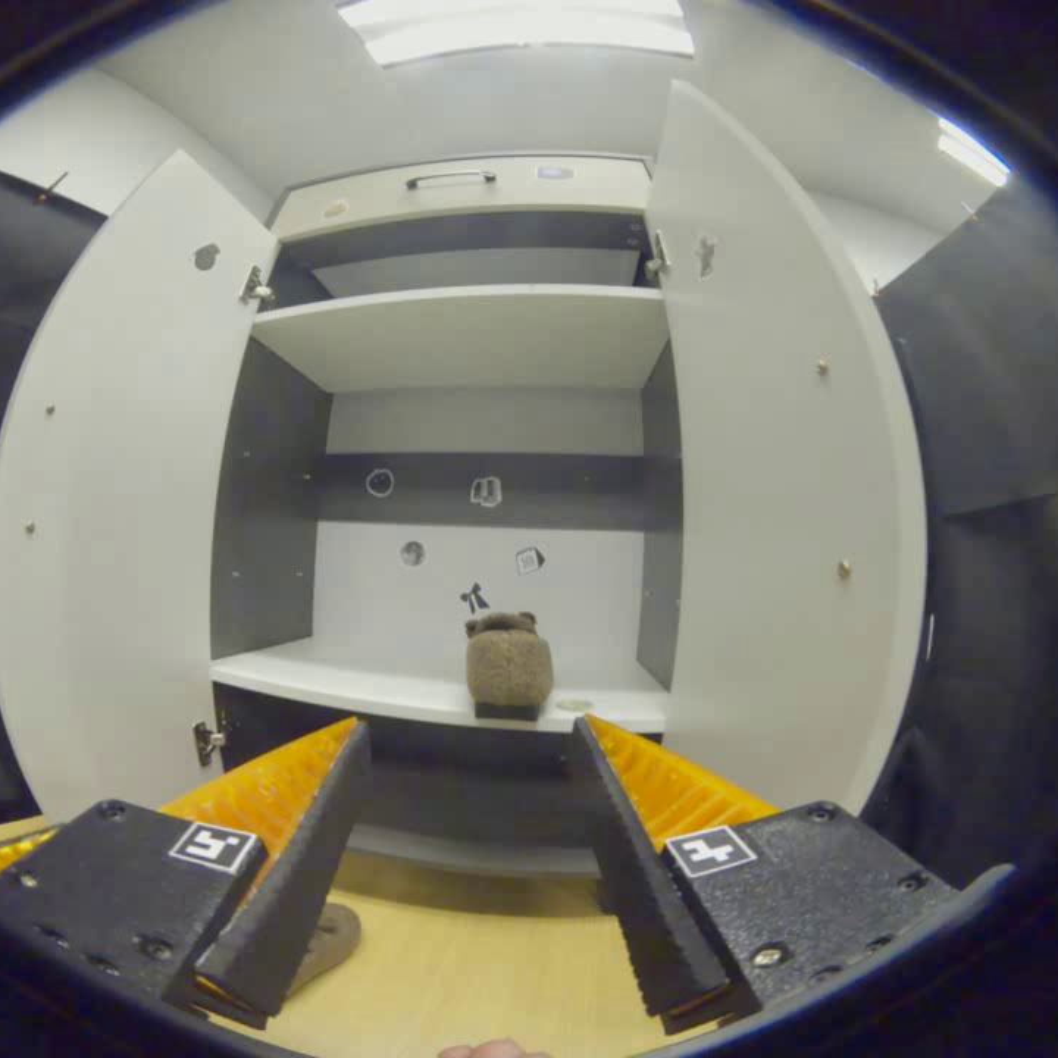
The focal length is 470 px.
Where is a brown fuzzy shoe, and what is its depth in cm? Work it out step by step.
Pixel: (510, 667)
Edge pixels: (466, 666), (553, 666)
Size in the image = 553 - 466 = 87 px
True size ≈ 6.6 cm
Depth = focal length · true size / size in the image = 470 · 6.6 / 87 = 35.7 cm
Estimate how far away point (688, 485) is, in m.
0.36
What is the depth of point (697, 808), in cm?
8.3
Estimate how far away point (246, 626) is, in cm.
51.0
